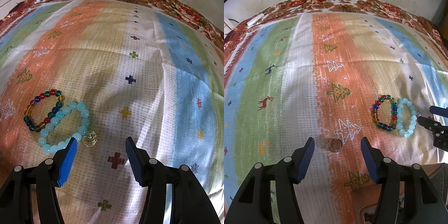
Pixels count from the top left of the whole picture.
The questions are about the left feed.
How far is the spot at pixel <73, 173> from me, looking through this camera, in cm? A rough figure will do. About 11 centimeters.
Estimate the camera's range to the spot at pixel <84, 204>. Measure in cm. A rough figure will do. 10 centimeters, roughly.
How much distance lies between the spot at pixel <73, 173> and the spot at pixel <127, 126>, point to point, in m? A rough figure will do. Looks like 0.09 meters.
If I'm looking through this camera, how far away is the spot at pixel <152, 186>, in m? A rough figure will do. It's about 0.05 meters away.
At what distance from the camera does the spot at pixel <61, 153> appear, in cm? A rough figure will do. I'd estimate 8 centimeters.
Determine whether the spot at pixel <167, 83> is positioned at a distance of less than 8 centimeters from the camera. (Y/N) N
